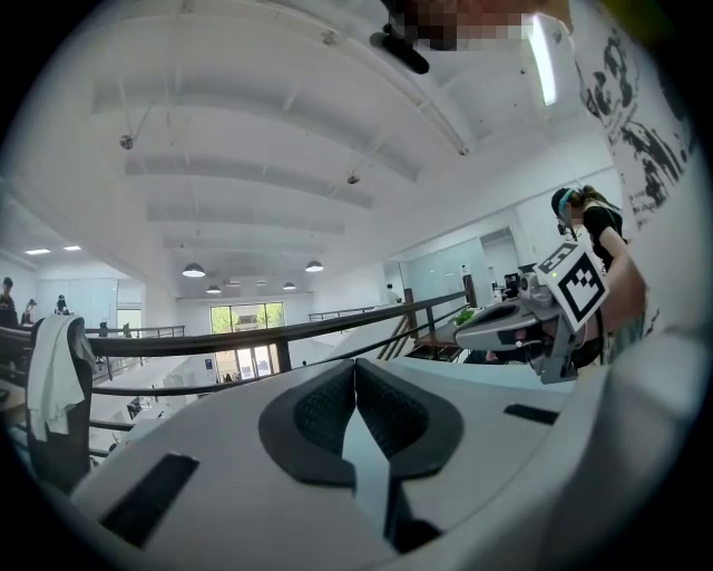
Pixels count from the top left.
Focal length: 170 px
From where the picture was taken, the spot at <420, 307> is about 1.53 meters away.
From where the picture was taken, the spot at <223, 190> is about 2.86 meters away.
From where the picture was taken, the spot at <387, 235> is about 4.47 meters away.
From where the picture was taken, the spot at <350, 146> is about 2.44 meters away.
From where the picture was taken, the spot at <407, 199> is about 3.83 meters away.
